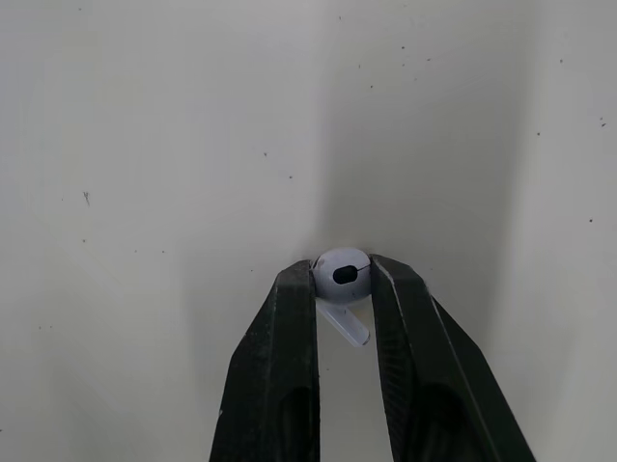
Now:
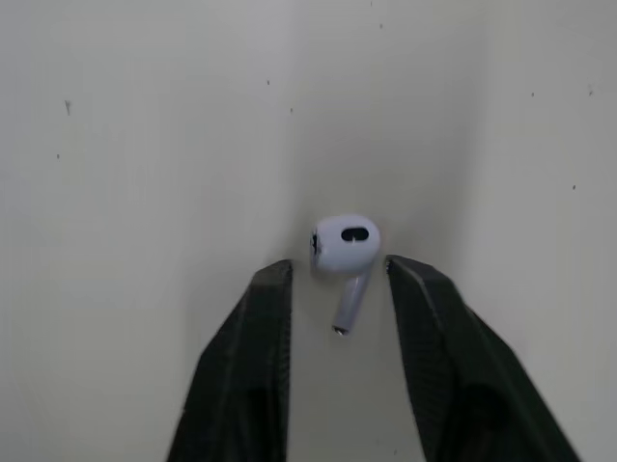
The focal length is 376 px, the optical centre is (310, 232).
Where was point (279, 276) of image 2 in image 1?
on the gripper
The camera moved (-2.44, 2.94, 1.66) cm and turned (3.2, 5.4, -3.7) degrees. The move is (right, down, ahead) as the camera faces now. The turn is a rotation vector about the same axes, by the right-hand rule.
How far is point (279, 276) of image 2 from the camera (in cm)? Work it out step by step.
Same point in image 1: it moves with the camera, so can't triangulate
Estimated depth ~ 7.9 cm
